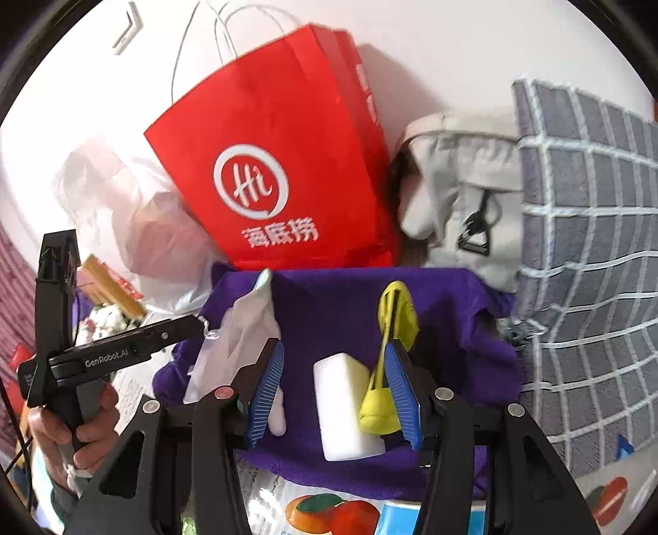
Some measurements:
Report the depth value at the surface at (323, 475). 141 millimeters
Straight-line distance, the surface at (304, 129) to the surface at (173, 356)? 296 millimeters
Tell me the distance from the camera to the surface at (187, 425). 60 millimeters
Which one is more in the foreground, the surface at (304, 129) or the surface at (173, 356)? the surface at (304, 129)
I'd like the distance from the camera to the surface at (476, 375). 157 millimeters
